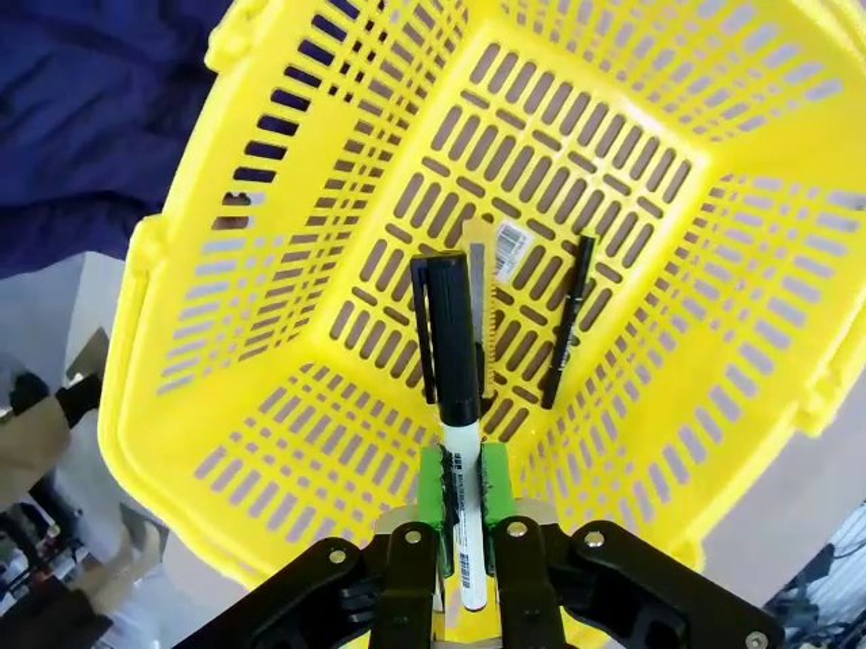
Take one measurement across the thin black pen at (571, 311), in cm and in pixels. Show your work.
Physical size ≈ 12.8 cm
Edge pixels: (547, 409), (590, 237)
Size in pixels = √((590 - 547)² + (409 - 237)²) = 177 px
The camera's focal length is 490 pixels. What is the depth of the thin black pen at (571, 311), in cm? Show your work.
Distance from the camera = focal length × physical size / size in pixels = 490 × 12.8 / 177 = 35.4 cm
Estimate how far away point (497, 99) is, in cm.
30.1
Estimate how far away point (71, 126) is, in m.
0.253
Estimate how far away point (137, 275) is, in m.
0.173
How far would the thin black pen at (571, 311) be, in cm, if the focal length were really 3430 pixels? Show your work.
Distance from the camera = focal length × physical size / size in pixels = 3430 × 12.8 / 177 = 248.0 cm
